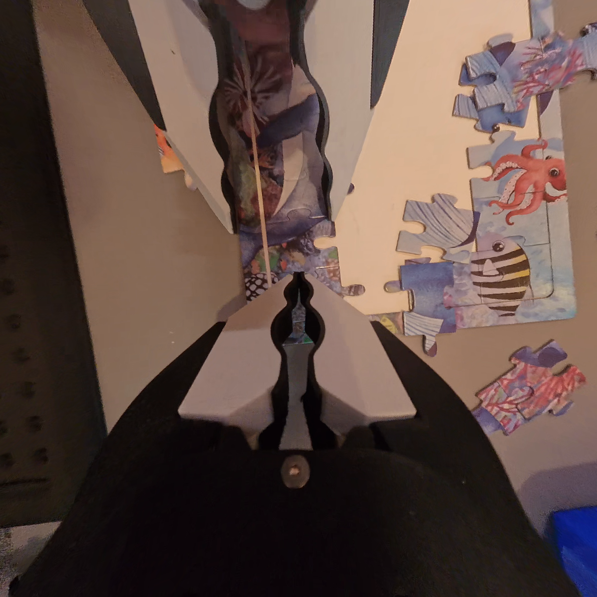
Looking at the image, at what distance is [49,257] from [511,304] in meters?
0.304

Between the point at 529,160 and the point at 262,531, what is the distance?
0.781 ft

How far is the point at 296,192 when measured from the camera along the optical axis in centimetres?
16.9

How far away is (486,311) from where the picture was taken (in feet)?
0.550

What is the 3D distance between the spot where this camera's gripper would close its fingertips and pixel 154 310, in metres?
0.106

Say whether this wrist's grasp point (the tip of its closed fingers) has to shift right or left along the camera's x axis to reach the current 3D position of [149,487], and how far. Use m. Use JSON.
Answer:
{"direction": "left", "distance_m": 0.028}

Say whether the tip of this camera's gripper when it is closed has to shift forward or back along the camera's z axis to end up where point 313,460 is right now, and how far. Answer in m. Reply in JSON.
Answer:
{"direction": "back", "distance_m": 0.101}

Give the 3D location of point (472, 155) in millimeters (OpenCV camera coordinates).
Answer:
(115, -94, 165)

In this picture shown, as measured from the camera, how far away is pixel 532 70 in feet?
0.534

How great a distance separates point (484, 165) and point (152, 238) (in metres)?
0.230

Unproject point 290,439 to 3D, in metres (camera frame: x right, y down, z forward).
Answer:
(-0.006, 0.098, 0.173)

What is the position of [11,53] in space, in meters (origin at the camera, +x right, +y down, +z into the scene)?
(-0.183, -0.156, 0.159)

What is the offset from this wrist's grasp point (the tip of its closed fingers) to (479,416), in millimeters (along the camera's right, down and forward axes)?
(121, 94, 16)

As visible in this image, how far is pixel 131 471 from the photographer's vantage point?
0.172ft

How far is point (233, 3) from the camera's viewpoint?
0.368 ft

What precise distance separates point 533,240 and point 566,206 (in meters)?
0.030

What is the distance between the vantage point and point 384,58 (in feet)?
0.312

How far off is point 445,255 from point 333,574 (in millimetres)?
174

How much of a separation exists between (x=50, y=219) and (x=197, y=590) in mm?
218

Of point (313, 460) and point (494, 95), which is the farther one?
point (494, 95)

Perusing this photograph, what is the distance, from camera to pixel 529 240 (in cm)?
16.6

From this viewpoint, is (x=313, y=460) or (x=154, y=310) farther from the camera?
(x=154, y=310)

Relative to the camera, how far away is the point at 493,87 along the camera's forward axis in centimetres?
16.3

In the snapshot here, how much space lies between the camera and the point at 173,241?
6.81 inches

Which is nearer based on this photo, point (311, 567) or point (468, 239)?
point (311, 567)
